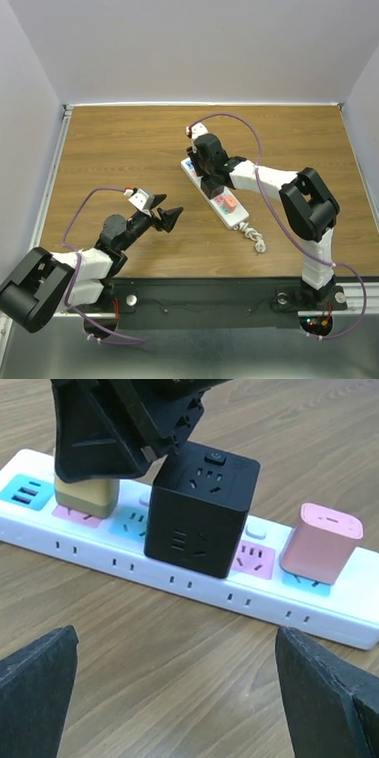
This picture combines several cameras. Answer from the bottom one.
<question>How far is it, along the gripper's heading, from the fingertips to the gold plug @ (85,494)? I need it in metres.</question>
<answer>approximately 0.159m</answer>
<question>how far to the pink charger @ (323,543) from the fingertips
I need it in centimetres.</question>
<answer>approximately 17.2cm</answer>
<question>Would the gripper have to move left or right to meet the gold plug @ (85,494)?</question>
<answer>left</answer>
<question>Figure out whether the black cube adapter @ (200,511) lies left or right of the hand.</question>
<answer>right</answer>
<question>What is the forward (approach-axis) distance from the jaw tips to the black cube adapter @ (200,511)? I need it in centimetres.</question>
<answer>approximately 11.8cm</answer>
